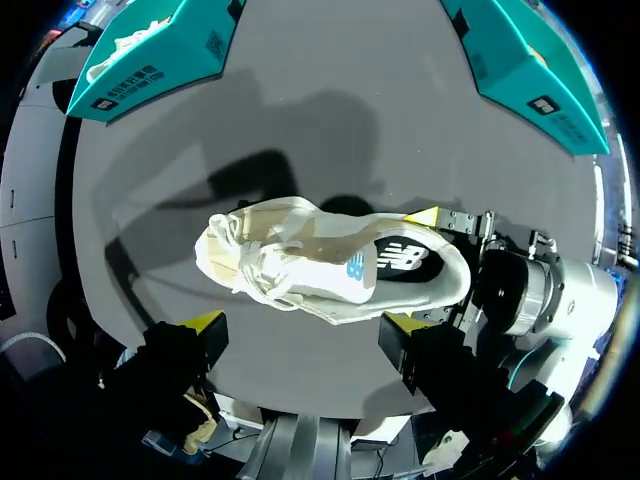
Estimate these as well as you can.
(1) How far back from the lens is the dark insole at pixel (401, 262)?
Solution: It's roughly 21.1 cm from the lens.
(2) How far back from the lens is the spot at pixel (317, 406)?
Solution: It's roughly 31.6 cm from the lens.
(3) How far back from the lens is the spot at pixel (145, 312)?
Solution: It's roughly 32.7 cm from the lens.
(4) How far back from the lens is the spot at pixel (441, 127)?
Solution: It's roughly 21.3 cm from the lens.
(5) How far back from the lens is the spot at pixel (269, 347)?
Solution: It's roughly 29.7 cm from the lens.
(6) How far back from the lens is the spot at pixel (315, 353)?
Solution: It's roughly 29.0 cm from the lens.
